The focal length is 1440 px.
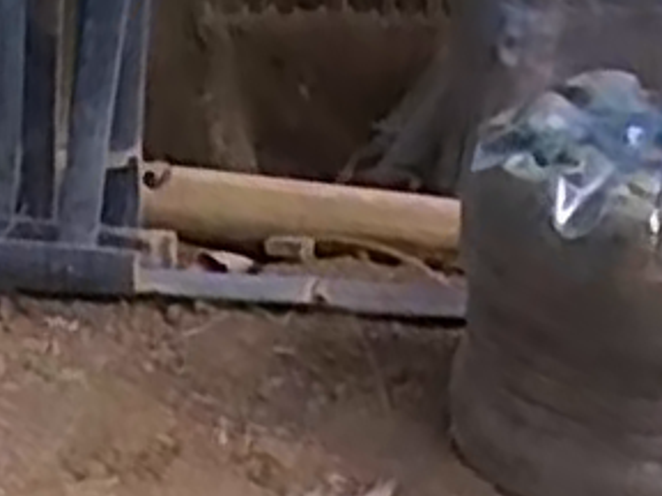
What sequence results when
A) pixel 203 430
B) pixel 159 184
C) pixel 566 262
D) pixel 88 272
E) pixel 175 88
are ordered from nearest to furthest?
pixel 566 262, pixel 203 430, pixel 88 272, pixel 159 184, pixel 175 88

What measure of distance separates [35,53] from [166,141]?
392 mm

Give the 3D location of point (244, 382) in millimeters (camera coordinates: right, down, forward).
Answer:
(-69, 108, 1155)

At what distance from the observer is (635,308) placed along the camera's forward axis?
907mm

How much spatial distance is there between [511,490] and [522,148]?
242mm

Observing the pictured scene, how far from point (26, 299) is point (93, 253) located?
88mm

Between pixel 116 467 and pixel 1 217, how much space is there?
0.348m

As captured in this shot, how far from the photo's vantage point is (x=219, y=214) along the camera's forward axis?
1332 mm

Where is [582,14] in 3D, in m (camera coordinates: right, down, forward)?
(0.230, -0.215, 1.361)

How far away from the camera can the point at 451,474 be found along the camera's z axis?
1.052m

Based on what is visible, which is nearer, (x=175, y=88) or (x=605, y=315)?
(x=605, y=315)

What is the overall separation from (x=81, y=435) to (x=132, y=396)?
0.062 metres

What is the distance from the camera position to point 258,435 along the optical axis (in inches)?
43.23

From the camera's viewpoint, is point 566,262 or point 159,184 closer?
point 566,262

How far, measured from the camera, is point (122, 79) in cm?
125.2

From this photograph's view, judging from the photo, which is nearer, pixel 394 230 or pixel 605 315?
pixel 605 315

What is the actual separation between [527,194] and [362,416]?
0.261 m

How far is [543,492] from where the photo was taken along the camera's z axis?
1011 millimetres

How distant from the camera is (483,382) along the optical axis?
1.027 meters

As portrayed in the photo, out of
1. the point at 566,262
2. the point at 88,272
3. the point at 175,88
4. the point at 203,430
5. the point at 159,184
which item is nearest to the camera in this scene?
the point at 566,262

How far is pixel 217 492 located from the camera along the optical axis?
1.043m

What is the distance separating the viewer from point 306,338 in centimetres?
120.2

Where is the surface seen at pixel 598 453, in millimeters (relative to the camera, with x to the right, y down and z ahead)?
(177, 137, 987)
